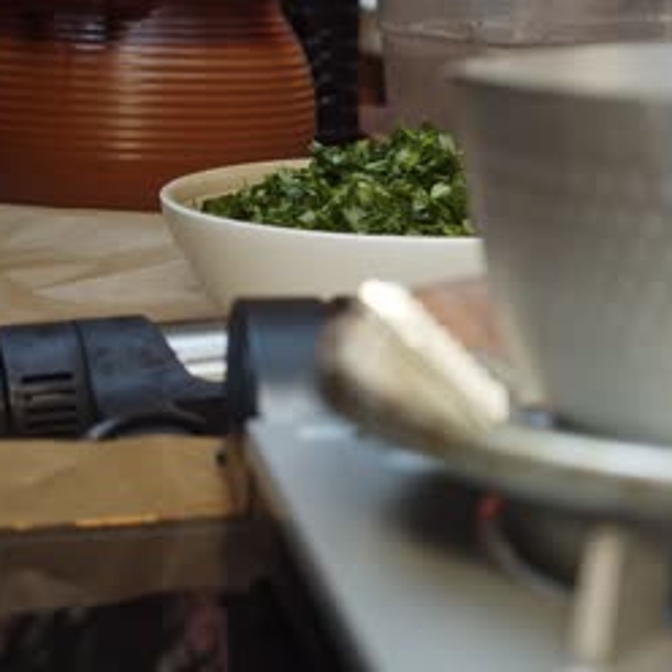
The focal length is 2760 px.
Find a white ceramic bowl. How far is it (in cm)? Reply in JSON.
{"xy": [296, 250], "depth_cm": 156.4}
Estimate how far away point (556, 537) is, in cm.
100.2
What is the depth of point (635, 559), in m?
0.946
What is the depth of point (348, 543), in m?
1.013
